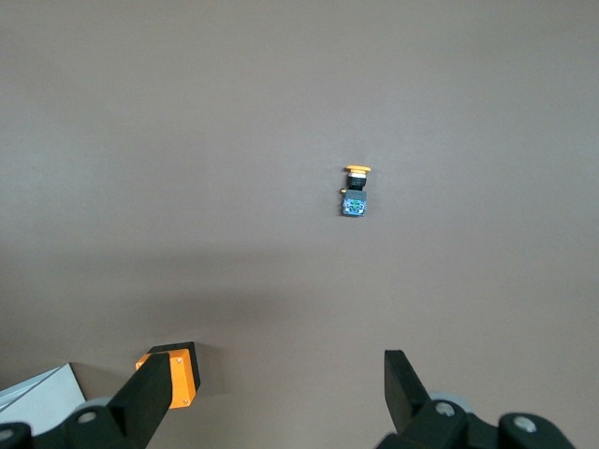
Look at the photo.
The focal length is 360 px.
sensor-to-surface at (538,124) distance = 575 mm
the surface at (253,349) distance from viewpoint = 599 mm
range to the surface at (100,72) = 566 mm
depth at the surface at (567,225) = 586 mm
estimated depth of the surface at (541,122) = 574 mm
